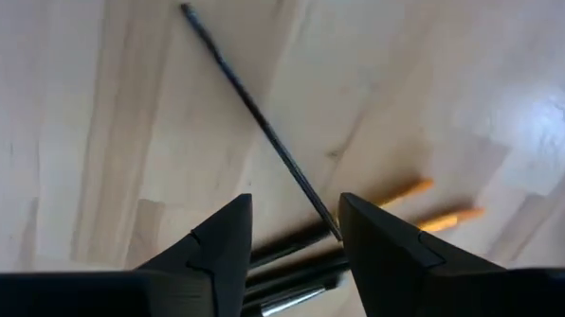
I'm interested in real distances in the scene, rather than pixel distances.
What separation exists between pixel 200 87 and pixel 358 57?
0.224ft

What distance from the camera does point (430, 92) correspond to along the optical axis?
0.471ft

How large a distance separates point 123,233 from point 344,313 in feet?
0.473

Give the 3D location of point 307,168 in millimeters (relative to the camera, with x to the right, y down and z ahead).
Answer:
(12, 5, 151)

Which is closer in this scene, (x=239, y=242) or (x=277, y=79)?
(x=239, y=242)

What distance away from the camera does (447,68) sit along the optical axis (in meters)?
0.140

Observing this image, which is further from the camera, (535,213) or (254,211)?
(535,213)

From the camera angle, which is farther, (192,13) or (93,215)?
(93,215)

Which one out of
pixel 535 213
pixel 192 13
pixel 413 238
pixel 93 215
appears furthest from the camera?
pixel 535 213

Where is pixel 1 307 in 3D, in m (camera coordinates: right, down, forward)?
(-0.032, 0.017, 0.034)

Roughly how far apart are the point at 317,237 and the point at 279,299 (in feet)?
0.154

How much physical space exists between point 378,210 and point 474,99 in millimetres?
96

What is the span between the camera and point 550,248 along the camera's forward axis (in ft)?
0.662

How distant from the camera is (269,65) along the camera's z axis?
12.8 centimetres

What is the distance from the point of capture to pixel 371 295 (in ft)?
0.272

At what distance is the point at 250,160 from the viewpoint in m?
0.145

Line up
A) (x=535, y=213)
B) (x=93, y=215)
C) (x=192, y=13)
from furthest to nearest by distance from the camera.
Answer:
1. (x=535, y=213)
2. (x=93, y=215)
3. (x=192, y=13)

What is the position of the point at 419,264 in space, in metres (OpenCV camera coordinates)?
(0.027, 0.021, 0.061)

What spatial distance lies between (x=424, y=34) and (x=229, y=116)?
0.297 feet

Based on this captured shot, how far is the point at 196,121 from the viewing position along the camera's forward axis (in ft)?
0.439

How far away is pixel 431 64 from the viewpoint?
138mm

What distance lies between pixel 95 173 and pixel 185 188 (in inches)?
1.60

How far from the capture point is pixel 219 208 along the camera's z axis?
0.154m
